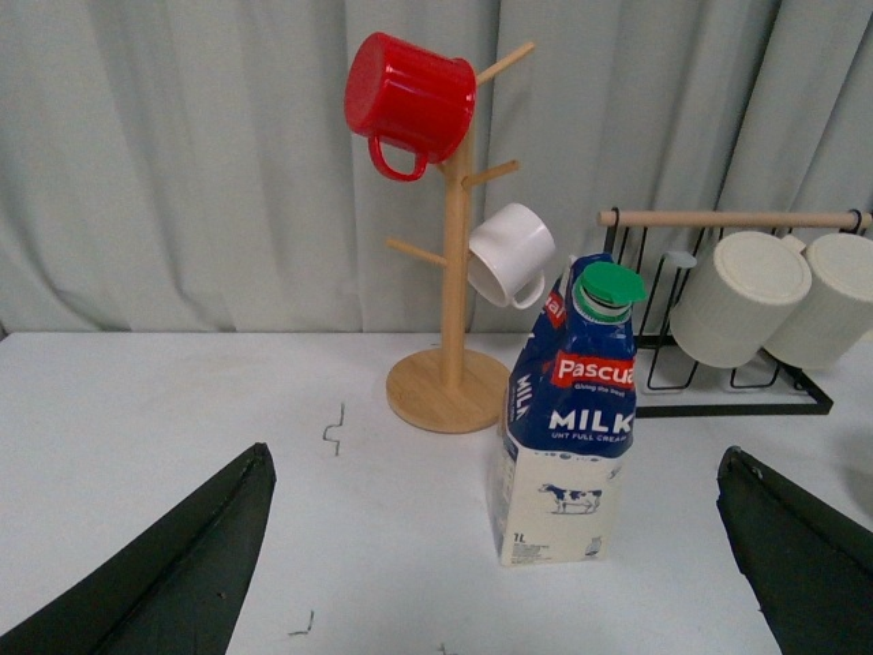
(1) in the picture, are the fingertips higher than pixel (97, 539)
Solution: yes
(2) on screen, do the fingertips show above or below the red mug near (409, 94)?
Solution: below
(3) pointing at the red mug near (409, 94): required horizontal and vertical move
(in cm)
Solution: left by 2.5 / up by 2.9
